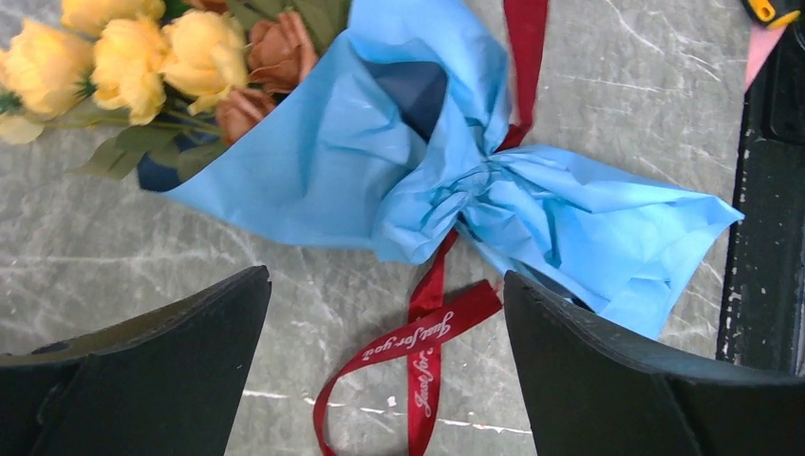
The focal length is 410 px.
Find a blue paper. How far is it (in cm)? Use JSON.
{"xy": [333, 180], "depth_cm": 27.3}
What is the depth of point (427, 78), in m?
0.255
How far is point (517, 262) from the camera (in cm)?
26.2
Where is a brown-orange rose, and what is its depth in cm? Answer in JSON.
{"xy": [244, 108], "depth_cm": 23.2}
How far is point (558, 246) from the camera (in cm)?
28.3
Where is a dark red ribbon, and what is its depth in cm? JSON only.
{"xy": [439, 322], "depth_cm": 29.6}
